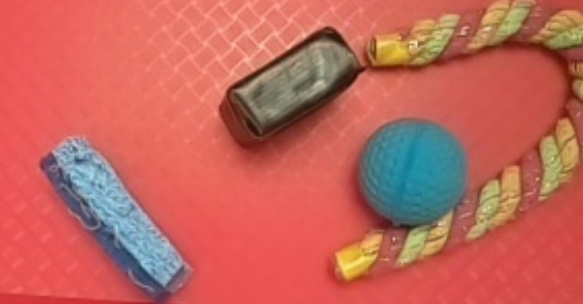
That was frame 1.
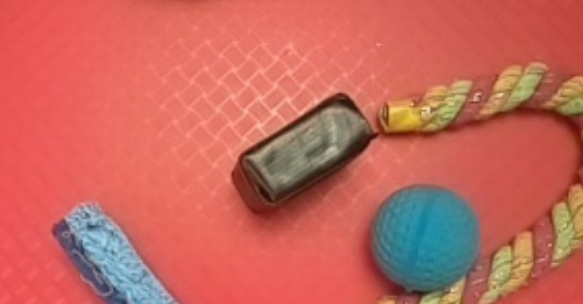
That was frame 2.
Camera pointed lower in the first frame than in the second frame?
Yes
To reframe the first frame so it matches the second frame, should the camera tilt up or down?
Up
